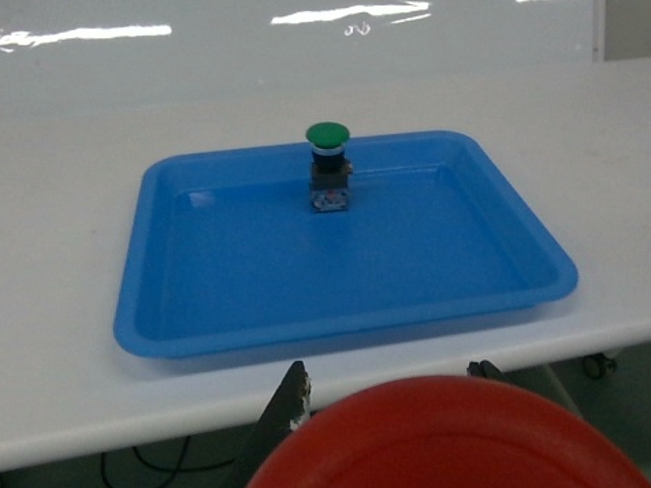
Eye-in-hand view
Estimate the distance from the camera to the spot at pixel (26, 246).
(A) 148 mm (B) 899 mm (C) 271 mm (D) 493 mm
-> (D)
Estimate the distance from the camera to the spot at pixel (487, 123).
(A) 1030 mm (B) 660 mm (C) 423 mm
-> (B)
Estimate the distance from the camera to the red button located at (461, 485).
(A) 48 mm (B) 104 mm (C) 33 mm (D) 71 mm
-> (D)
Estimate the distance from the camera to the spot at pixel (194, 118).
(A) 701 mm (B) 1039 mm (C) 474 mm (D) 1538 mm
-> (A)
